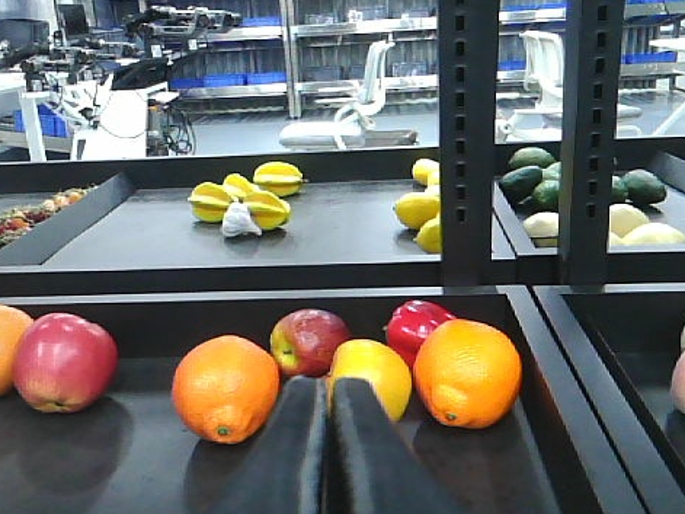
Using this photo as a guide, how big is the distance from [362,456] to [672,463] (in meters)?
0.513

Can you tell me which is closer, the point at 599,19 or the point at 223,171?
the point at 599,19

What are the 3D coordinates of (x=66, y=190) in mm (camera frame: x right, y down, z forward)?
(-607, -148, 1588)

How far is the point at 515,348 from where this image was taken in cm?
64.5

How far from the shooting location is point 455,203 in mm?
773

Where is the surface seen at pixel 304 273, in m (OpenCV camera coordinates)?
(-0.046, 0.019, 0.882)

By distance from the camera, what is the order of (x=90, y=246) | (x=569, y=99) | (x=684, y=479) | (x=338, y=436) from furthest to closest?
(x=90, y=246), (x=569, y=99), (x=684, y=479), (x=338, y=436)

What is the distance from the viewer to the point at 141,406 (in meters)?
0.715

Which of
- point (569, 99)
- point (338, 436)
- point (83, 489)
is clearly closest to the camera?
point (338, 436)

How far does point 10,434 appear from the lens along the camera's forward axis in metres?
0.679

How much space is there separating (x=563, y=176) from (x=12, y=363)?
1.970ft

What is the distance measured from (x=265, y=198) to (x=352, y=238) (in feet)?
0.564

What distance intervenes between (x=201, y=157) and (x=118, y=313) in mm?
775

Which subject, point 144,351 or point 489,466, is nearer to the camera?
point 489,466

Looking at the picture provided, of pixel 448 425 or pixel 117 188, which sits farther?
pixel 117 188

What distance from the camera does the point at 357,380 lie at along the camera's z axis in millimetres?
120

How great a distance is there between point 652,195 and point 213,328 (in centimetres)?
82.5

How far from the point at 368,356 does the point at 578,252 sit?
0.929ft

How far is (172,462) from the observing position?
623mm

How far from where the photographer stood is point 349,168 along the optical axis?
5.054ft

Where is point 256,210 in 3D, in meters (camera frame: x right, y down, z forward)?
(-0.144, -0.079, 1.219)

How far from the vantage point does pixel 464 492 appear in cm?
56.7

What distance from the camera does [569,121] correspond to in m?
0.742
